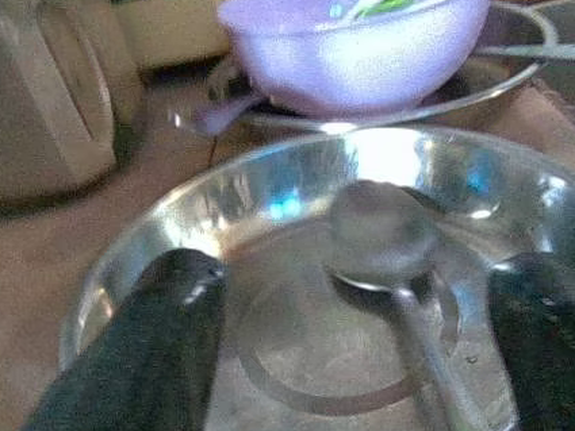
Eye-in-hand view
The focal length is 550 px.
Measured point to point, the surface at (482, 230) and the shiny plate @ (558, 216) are 0.028 meters apart.
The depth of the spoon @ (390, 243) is 0.183 meters.
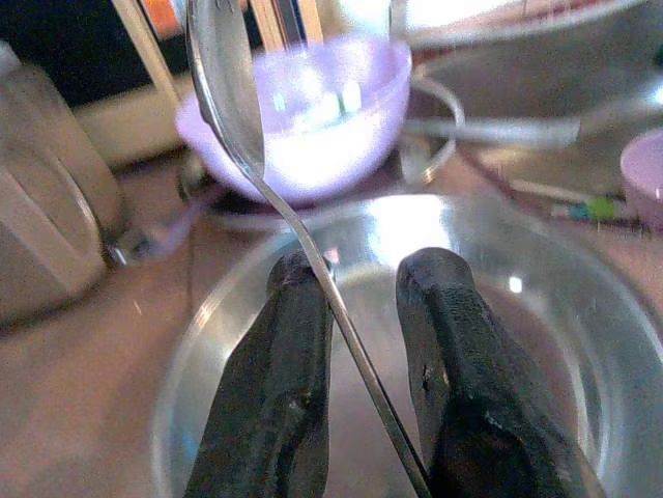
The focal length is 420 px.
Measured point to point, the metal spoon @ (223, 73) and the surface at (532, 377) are 0.093 meters apart.
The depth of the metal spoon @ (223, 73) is 0.102 meters.
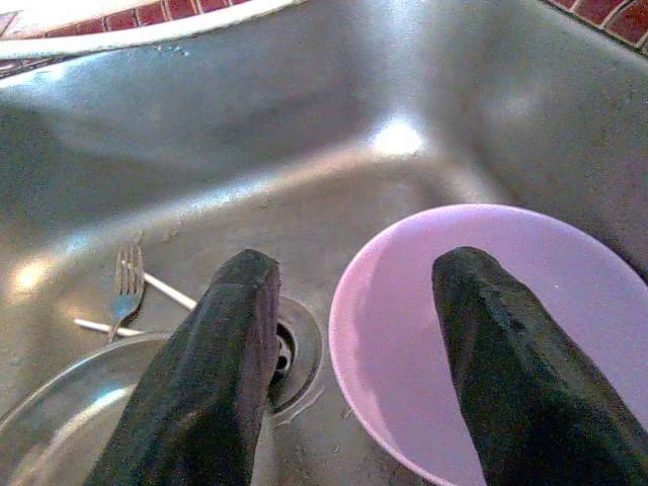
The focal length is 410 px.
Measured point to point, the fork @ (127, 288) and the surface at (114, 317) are 0.024 meters apart.
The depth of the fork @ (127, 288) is 0.309 meters.
